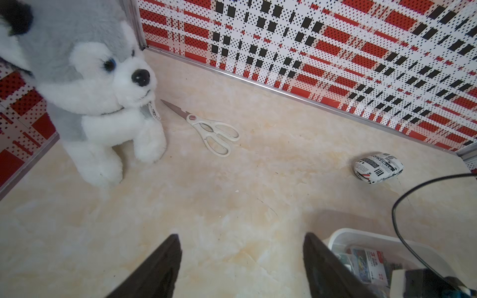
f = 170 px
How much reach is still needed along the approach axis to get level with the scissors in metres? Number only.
0.292
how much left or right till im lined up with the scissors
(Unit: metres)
left 0.078
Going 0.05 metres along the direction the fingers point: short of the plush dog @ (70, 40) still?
Yes
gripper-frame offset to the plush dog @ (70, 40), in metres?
left 0.141, then up 0.099, then forward 0.098
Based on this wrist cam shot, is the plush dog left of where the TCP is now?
Yes
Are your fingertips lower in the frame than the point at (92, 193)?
Yes
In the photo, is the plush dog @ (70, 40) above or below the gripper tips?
Above
